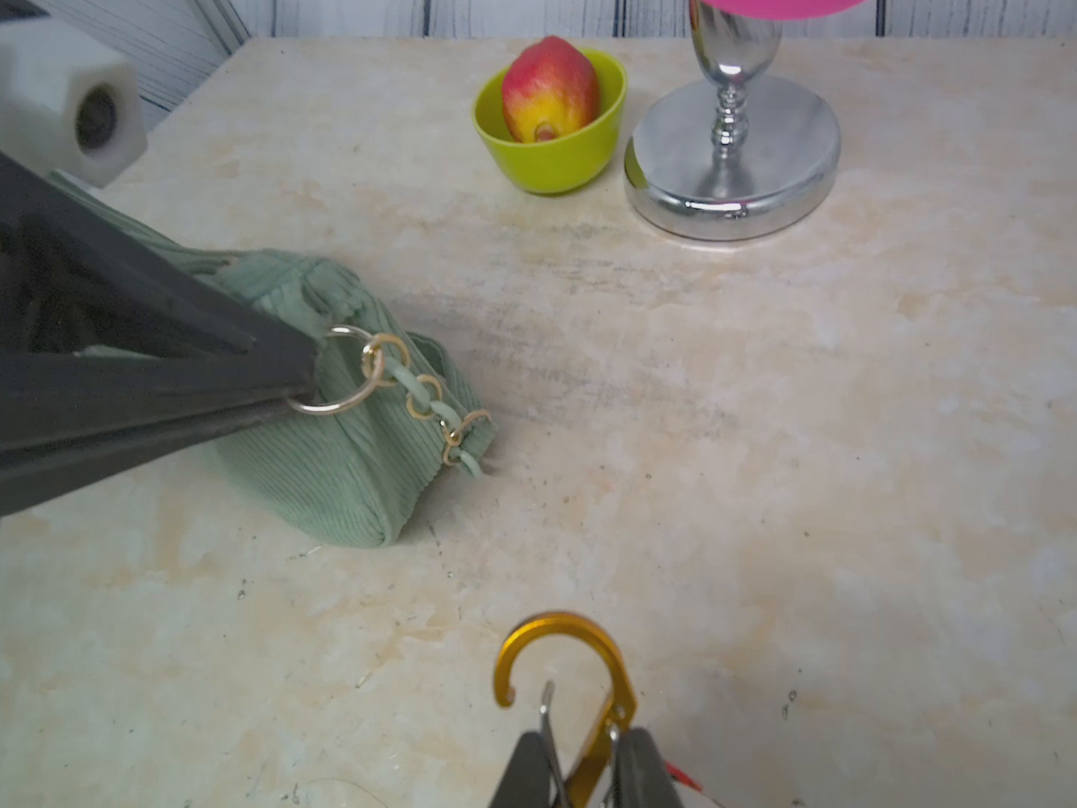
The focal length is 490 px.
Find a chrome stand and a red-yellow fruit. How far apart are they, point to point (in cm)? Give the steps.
Chrome stand: pixel (713, 185), depth ≈ 31.5 cm
Red-yellow fruit: pixel (552, 81), depth ≈ 32.2 cm
Difference in the image plane ≈ 12.3 cm
Depth difference = 32.2 - 31.5 = 0.7 cm
Total distance = √(difference in the image plane² + depth difference²) = √(12.3² + 0.7²) = 12.3 cm
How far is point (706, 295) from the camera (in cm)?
30.2
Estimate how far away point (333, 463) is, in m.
0.185
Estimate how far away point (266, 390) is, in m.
0.129
